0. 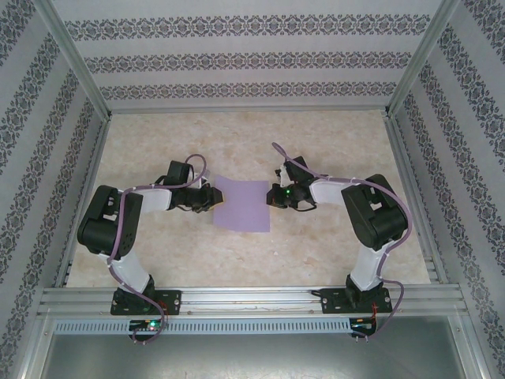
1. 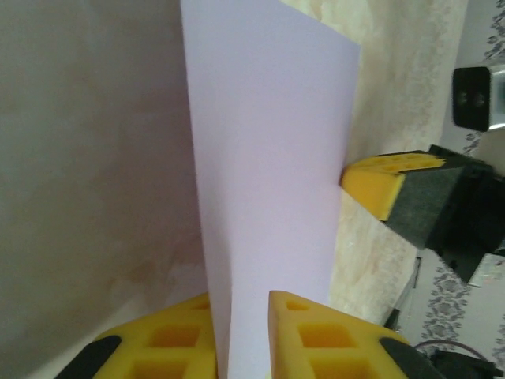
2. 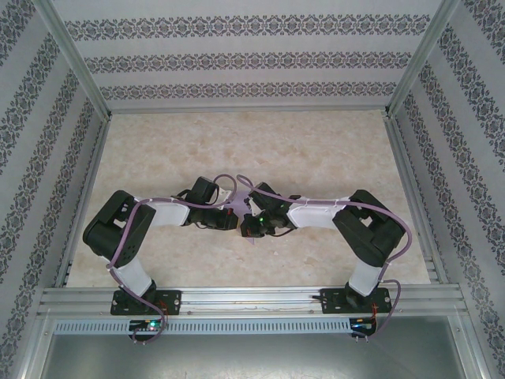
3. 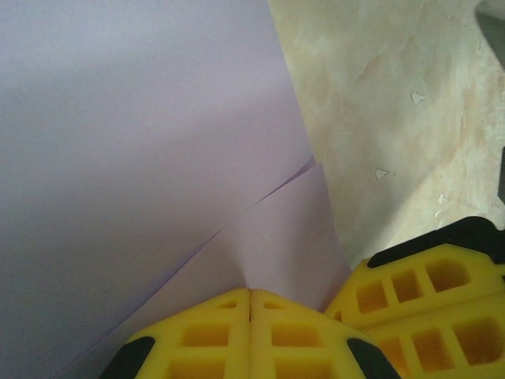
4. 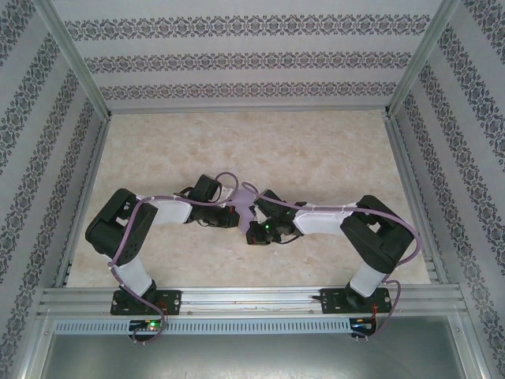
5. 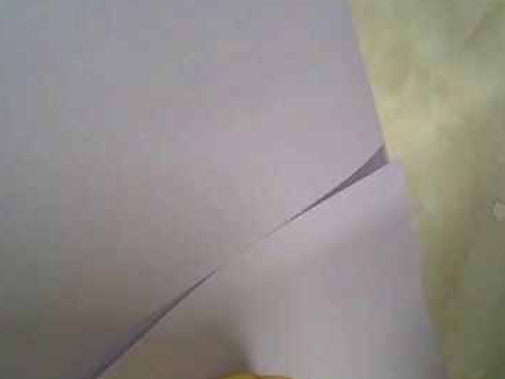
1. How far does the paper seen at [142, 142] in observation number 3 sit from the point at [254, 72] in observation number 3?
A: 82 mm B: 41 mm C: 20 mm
B
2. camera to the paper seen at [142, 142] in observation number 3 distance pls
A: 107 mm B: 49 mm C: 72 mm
C
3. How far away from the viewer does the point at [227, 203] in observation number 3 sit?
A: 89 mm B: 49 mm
A
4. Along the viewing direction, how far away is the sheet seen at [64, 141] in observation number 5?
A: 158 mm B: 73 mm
B
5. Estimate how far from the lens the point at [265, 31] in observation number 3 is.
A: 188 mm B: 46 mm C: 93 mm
C
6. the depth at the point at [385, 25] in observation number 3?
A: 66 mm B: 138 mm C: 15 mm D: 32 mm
B
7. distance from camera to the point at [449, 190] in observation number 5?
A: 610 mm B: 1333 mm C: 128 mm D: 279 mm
C
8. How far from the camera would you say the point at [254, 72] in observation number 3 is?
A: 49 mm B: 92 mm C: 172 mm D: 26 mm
B
